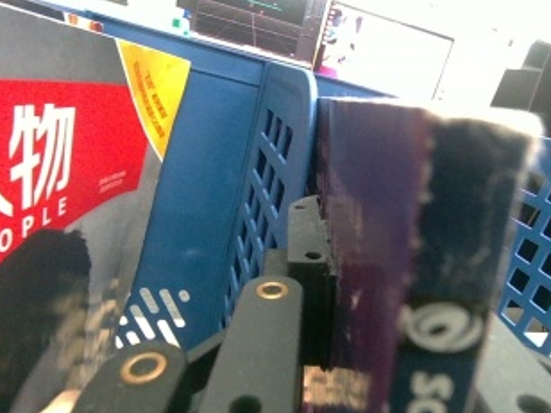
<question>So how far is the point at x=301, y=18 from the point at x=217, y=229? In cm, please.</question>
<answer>Approximately 165.3 centimetres</answer>
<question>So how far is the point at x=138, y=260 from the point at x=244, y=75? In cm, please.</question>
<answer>Approximately 11.1 centimetres</answer>
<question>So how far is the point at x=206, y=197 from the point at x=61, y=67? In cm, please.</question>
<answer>Approximately 10.6 centimetres</answer>
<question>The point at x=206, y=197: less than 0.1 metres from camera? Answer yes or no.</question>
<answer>No</answer>
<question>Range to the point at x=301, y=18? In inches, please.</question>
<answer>Approximately 64.8 inches</answer>
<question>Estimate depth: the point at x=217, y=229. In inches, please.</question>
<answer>Approximately 8.6 inches</answer>
